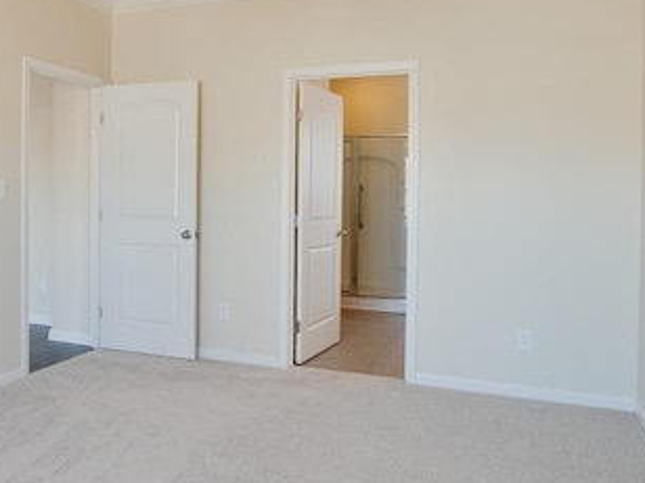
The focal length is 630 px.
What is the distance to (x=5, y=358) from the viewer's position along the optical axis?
3.84 metres

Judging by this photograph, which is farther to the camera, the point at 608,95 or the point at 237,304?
the point at 237,304

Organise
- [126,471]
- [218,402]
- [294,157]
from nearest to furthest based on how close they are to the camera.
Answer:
[126,471] → [218,402] → [294,157]

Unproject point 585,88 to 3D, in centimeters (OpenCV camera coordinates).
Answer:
(151, -90, 382)

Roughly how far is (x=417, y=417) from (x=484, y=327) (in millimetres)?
786

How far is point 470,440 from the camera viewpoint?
336cm

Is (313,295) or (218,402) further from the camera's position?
(313,295)

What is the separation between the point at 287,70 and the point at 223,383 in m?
2.17

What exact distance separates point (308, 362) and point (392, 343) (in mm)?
952

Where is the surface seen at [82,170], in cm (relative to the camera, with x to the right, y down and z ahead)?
(-195, -58, 490)

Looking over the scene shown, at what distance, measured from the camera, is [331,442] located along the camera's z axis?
3.24 metres

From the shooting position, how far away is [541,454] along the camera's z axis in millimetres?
3205

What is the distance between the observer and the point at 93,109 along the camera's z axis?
15.3 feet

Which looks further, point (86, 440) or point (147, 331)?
point (147, 331)

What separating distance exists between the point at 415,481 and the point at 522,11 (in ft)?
9.06

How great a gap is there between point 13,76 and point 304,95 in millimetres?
1958

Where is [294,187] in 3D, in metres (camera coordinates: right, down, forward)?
(-0.22, -0.39, 4.46)

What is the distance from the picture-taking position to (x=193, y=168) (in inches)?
176

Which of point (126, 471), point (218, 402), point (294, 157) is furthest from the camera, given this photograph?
point (294, 157)

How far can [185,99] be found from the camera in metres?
4.45

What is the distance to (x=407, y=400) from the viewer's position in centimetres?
391

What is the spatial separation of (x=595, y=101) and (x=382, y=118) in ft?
10.7

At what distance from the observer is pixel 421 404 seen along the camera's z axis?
3848 mm
